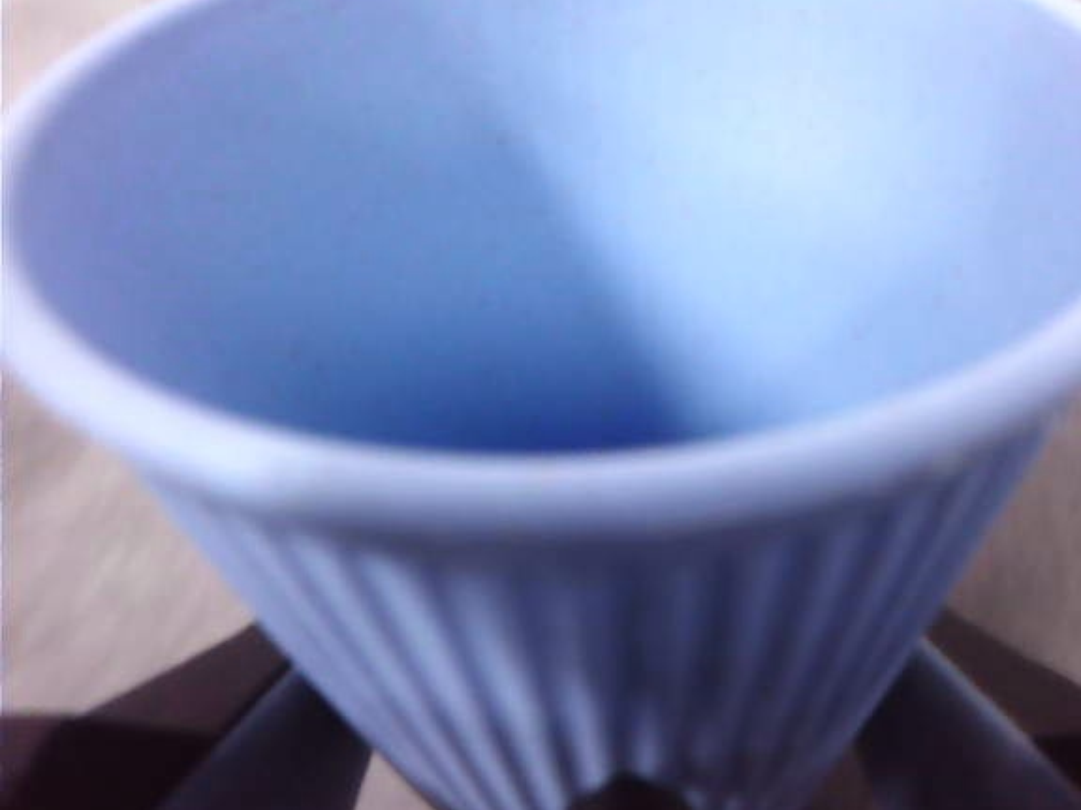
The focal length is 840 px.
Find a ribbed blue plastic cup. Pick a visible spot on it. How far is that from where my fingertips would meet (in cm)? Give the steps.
Where the fingertips would meet: pixel (615, 561), depth ≈ 13.4 cm
Ribbed blue plastic cup: pixel (591, 329), depth ≈ 11.7 cm
Forward = object depth - fingertip depth = 11.7 - 13.4 = -1.7 cm
Right of the fingertips ≈ -0.3 cm
Down from the fingertips ≈ -3.5 cm
Total distance = √(forward² + right² + down²) = √((-1.7)² + (-0.3)² + (-3.5)²) = 3.9 cm
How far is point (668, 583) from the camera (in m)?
0.05
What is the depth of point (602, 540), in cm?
4.2
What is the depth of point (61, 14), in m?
0.51
